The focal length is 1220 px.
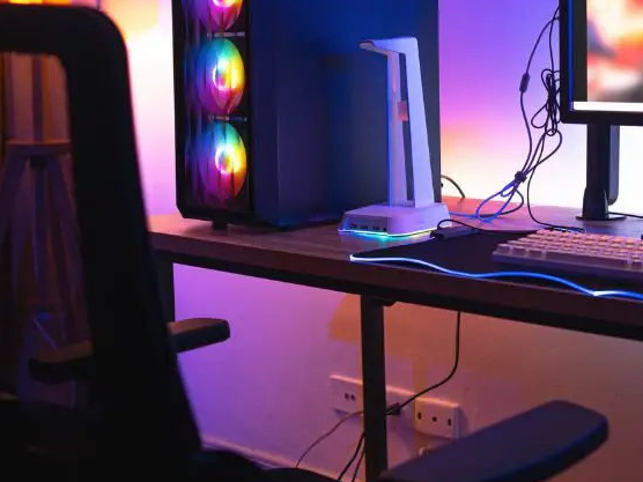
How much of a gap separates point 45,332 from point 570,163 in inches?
56.0

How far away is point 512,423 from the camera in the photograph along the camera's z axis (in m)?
1.03

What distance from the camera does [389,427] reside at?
103 inches

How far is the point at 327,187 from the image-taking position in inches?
78.6

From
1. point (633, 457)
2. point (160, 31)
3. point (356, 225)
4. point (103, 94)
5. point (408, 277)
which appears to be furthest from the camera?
point (160, 31)

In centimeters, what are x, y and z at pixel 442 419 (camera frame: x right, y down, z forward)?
(25, 36, 250)

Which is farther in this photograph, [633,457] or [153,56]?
[153,56]

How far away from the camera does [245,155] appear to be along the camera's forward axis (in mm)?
1913

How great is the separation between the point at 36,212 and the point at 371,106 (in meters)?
1.17

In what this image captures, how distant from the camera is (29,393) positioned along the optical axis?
1.01 m

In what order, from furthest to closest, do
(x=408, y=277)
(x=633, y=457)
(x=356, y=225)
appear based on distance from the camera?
(x=633, y=457) → (x=356, y=225) → (x=408, y=277)

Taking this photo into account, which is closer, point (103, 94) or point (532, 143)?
point (103, 94)

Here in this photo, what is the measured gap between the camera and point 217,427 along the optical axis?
10.1 ft

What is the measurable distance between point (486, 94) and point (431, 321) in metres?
0.49

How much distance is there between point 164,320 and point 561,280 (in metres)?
0.64

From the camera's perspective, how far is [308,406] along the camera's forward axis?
2805 mm

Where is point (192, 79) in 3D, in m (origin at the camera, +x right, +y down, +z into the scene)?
(-0.21, -0.26, 1.97)

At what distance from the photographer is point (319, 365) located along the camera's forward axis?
2.76 metres

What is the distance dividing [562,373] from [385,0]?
0.79 metres

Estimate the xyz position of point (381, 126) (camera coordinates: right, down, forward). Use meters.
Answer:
(0.10, -0.20, 2.08)

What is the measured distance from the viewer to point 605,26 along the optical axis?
181 centimetres

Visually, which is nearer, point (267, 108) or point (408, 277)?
point (408, 277)

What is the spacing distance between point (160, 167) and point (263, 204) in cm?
120
